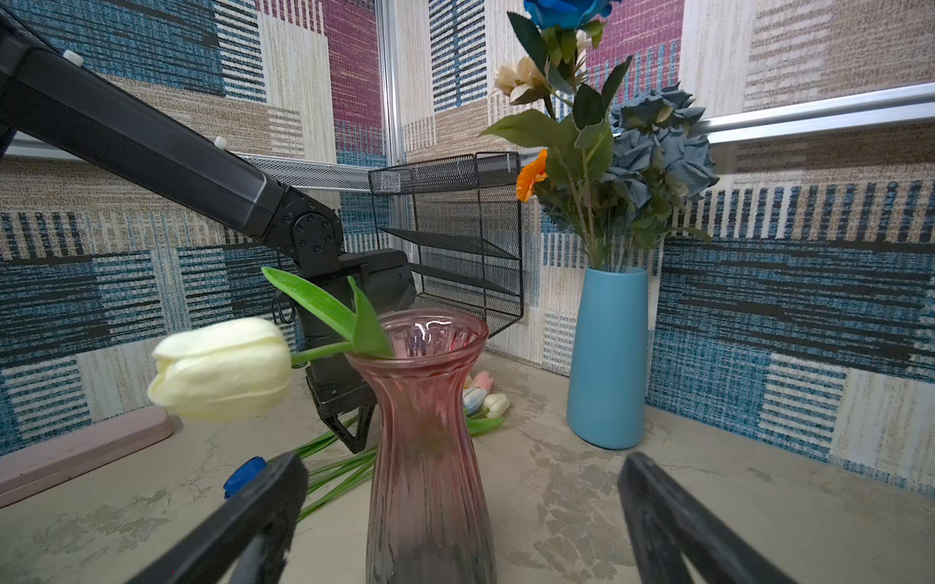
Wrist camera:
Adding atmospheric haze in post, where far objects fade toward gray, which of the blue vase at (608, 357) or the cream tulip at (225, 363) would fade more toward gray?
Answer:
the blue vase
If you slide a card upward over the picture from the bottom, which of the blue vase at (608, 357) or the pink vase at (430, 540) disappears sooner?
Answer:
the pink vase
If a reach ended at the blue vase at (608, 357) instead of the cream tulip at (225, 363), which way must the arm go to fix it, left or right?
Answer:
left
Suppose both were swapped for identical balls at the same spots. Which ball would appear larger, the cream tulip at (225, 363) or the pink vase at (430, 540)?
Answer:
the cream tulip
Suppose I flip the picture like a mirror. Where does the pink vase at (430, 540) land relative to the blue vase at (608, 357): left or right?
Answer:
right
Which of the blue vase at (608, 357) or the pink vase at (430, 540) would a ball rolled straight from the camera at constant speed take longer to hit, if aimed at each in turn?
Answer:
the blue vase
